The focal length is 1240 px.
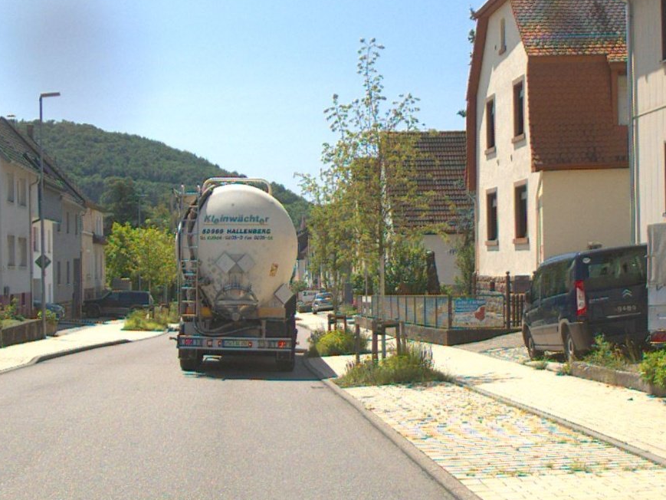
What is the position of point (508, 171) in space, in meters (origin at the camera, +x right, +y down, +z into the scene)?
(5.25, -2.23, 37.39)

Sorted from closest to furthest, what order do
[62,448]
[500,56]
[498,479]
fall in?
[498,479]
[62,448]
[500,56]

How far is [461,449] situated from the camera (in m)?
12.1

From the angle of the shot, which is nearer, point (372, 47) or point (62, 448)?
point (62, 448)

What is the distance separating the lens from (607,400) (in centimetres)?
1604

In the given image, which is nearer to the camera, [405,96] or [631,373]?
[631,373]

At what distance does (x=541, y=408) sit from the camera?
15525 millimetres

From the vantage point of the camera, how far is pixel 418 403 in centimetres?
1718

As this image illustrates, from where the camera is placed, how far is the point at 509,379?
20.2 metres

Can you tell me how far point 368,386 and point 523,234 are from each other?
55.8ft

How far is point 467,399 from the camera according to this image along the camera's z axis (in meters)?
17.4

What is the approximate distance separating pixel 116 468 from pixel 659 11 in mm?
17068

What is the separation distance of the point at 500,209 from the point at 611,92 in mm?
6124

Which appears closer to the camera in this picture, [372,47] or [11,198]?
[372,47]

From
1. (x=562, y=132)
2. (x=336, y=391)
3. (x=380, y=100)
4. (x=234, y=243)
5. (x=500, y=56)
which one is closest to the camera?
(x=336, y=391)

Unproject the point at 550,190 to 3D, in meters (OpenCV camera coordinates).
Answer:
(5.83, -1.51, 33.55)

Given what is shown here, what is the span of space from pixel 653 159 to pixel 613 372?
7.20 m

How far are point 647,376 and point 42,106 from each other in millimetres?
30422

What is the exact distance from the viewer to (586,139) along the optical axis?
110ft

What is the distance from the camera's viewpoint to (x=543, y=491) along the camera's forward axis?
9.53 m

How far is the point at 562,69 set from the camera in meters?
33.7

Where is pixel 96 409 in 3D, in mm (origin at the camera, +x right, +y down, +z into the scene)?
(-3219, 2059, 16631)

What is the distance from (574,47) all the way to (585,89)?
1.13m
